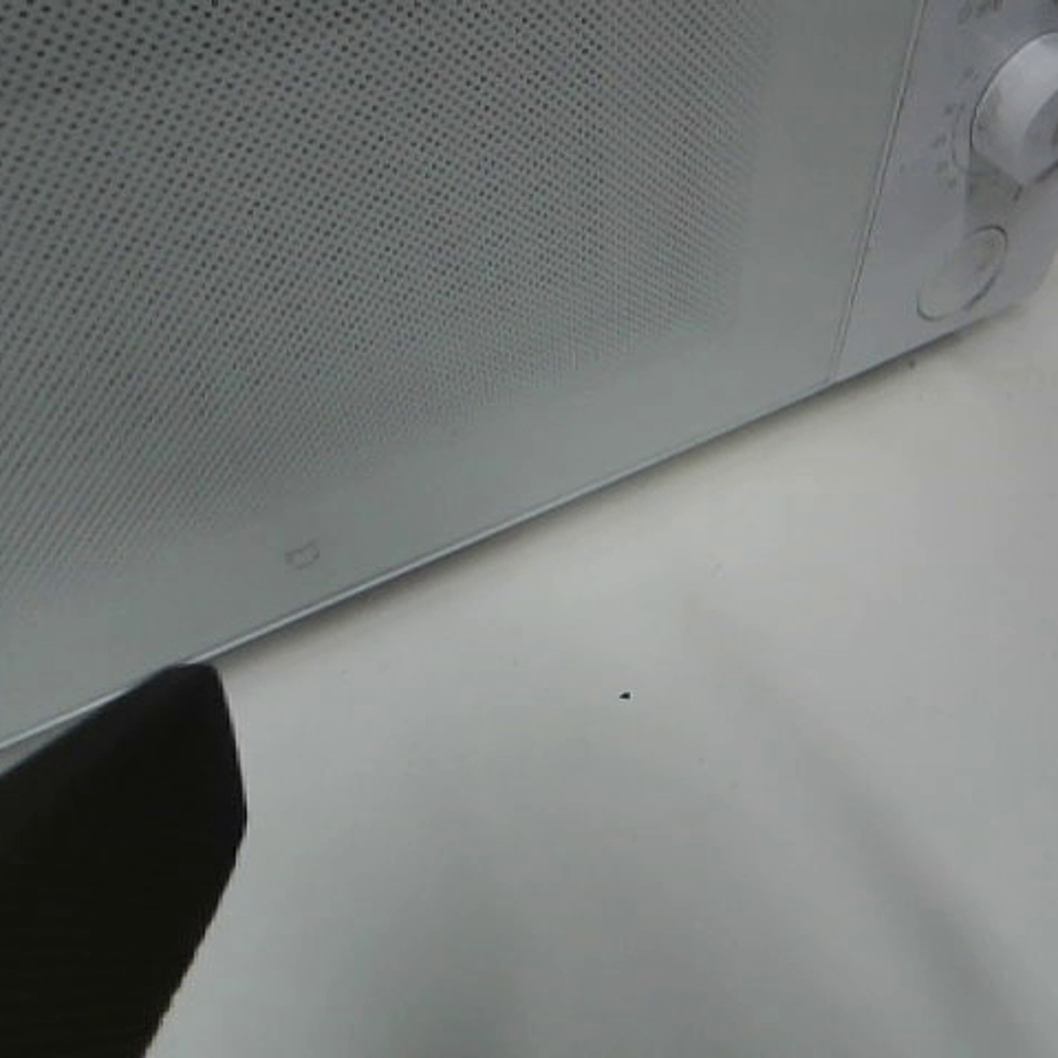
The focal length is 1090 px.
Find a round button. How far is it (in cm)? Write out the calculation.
Location: (968, 270)
Edge pixels: (933, 318), (1000, 230)
Apparent span = sqrt((1000 - 933)**2 + (318 - 230)**2) = 111 px
Actual span ~ 3.4 cm
Depth = focal length * actual span / apparent span = 1090 * 3.4 / 111 = 33.4 cm
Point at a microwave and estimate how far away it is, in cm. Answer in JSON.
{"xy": [347, 285], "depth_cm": 22.3}
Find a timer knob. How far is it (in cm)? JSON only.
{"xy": [1048, 109], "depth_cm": 29.1}
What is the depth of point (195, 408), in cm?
22.4
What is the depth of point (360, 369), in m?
0.241
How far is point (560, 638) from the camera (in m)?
0.319
